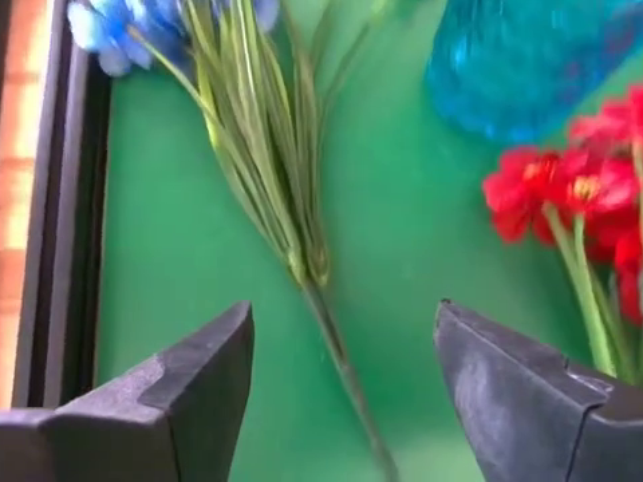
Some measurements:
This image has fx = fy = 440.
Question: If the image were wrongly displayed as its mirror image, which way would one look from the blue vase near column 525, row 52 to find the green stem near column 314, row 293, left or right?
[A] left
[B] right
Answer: [B]

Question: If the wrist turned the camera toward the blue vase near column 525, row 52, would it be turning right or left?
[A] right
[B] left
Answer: [A]

